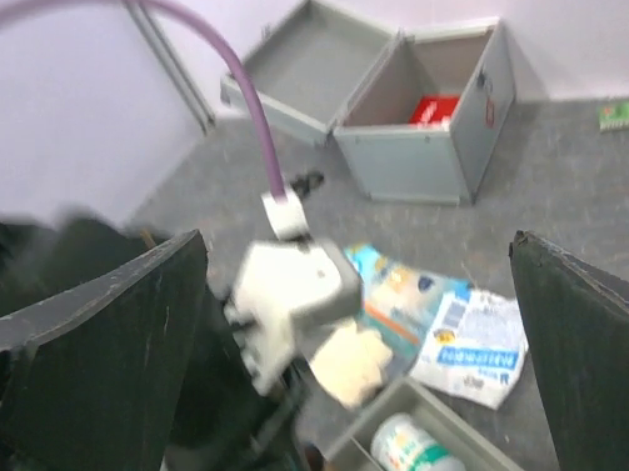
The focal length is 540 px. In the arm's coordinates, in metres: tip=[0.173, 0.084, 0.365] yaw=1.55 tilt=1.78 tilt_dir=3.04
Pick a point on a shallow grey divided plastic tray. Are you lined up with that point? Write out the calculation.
Shallow grey divided plastic tray: at (407, 397)
Where the gripper would land if it went straight down: below the picture
Error right in the picture ≈ -0.083 m
Error up in the picture ≈ 0.152 m
Picture right, in the arm's axes = (cos(yaw), sin(yaw)) = (cos(1.55), sin(1.55)) = (0.021, 1.000)
Picture up, in the arm's axes = (-sin(yaw), cos(yaw)) = (-1.000, 0.021)
Move = error right · picture right + error up · picture up = -0.083 · (0.021, 1.000) + 0.152 · (-1.000, 0.021) = (-0.154, -0.080) m
Target = tip + move = (0.173, 0.084) + (-0.154, -0.080) = (0.019, 0.004) m
Length of the move = √((-0.154)² + (-0.080)²) = 0.174 m
Lined up (within 0.02 m)? 0.174 ≥ 0.02, so no
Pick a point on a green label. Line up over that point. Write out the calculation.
Green label: at (433, 454)
Where the gripper would land if it went straight down: below the picture
Error right in the picture ≈ -0.059 m
Error up in the picture ≈ 0.088 m
Picture right, in the arm's axes = (cos(yaw), sin(yaw)) = (cos(1.55), sin(1.55)) = (0.021, 1.000)
Picture up, in the arm's axes = (-sin(yaw), cos(yaw)) = (-1.000, 0.021)
Move = error right · picture right + error up · picture up = -0.059 · (0.021, 1.000) + 0.088 · (-1.000, 0.021) = (-0.089, -0.057) m
Target = tip + move = (0.173, 0.084) + (-0.089, -0.057) = (0.084, 0.027) m
Length of the move = √((-0.089)² + (-0.057)²) = 0.106 m
Lined up already (within 0.02 m)? 0.106 ≥ 0.02, so no
